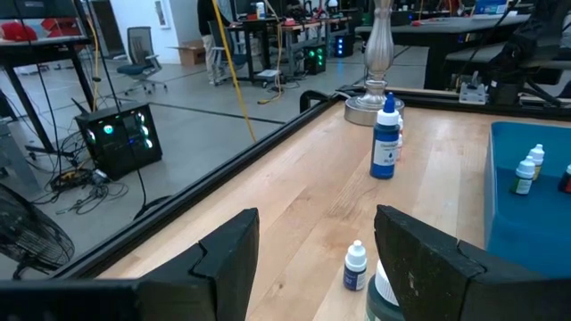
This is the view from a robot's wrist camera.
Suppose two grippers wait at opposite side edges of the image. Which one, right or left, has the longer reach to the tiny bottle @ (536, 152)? left
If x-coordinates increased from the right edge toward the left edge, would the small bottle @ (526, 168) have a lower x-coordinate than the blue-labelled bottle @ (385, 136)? yes
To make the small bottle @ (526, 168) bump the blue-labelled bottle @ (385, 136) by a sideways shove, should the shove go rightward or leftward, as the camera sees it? leftward
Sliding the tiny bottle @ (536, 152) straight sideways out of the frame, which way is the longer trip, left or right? left
